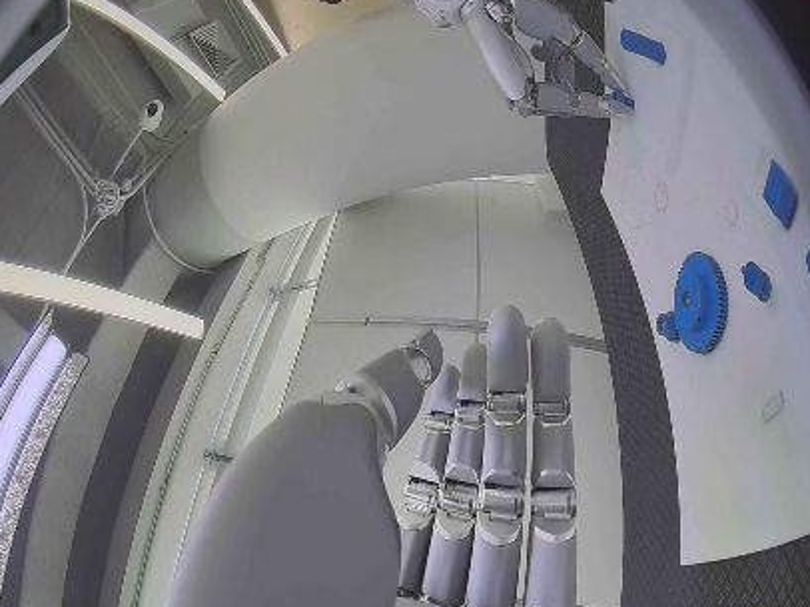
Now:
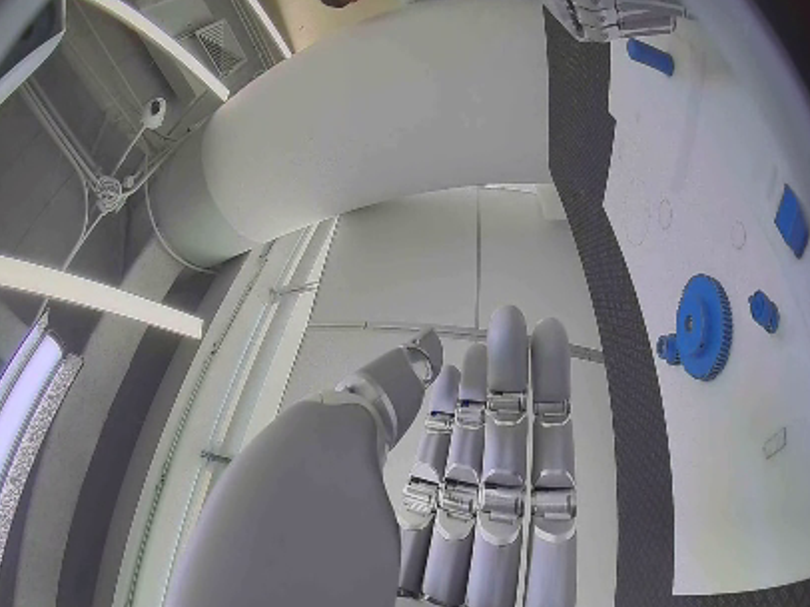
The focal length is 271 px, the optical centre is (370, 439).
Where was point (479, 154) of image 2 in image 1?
[477, 147]
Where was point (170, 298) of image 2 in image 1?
[171, 299]
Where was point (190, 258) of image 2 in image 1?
[190, 259]
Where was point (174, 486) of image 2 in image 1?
[178, 487]
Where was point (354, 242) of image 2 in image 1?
[353, 238]
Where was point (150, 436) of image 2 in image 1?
[153, 437]
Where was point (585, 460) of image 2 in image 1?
[588, 448]
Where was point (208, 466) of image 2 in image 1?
[212, 465]
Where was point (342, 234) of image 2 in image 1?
[341, 231]
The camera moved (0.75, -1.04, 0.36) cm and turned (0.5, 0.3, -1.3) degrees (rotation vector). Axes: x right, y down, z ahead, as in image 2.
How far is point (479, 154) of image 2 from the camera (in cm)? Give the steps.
In image 1: (477, 147)
Lens distortion: too large to triangulate
Depth: about 88.2 cm
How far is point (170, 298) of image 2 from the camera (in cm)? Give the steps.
In image 1: (171, 299)
Lens distortion: too large to triangulate
Depth: about 150.6 cm
